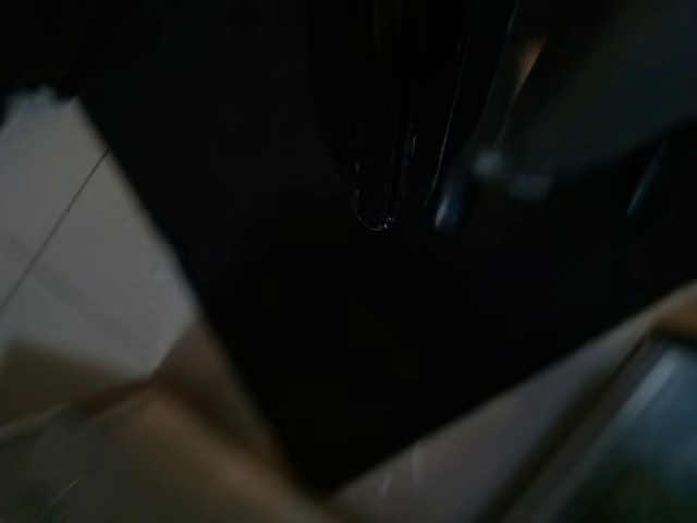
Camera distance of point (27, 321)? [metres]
0.801
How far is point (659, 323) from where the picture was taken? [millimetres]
556
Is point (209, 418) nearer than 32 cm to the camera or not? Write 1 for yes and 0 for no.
0
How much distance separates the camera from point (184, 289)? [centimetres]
72.9
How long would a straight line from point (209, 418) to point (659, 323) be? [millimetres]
723
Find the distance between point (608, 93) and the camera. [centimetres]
7.6
